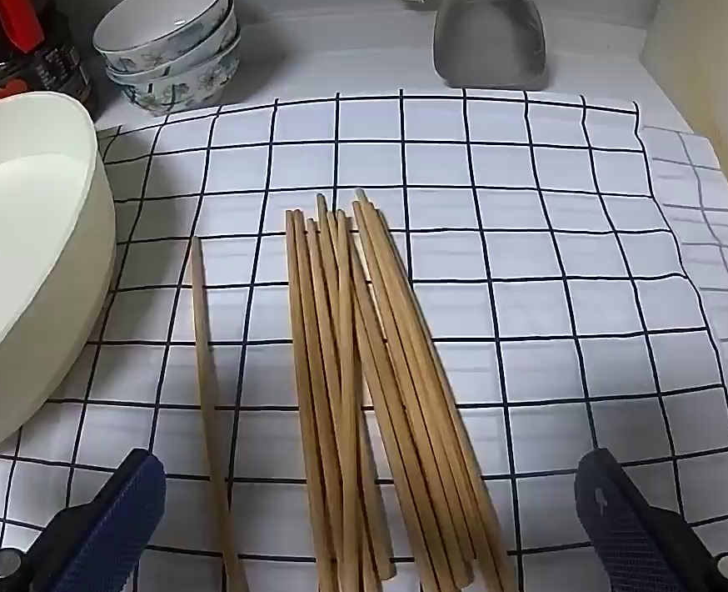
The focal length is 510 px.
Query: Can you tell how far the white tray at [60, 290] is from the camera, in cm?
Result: 23.0 cm.
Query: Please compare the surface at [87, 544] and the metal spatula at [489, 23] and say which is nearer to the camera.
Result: The surface at [87, 544].
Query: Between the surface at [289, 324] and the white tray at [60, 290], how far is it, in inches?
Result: 5.1 in.
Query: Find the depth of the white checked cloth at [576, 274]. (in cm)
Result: 29.8 cm.
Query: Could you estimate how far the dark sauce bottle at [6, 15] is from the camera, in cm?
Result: 28.6 cm.
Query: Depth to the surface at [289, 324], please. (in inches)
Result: 11.4 in.
